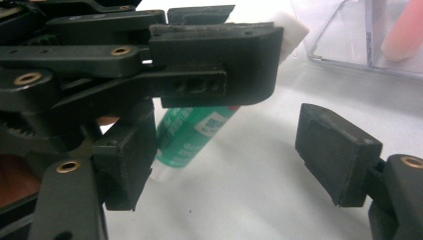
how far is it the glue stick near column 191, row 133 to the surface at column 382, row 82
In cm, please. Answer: 11.3 cm
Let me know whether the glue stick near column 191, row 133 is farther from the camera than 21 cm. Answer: no
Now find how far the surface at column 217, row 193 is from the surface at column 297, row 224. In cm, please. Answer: 5.2 cm
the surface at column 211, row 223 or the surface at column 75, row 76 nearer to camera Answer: the surface at column 75, row 76
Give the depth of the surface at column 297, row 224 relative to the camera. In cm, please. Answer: 11.1 cm
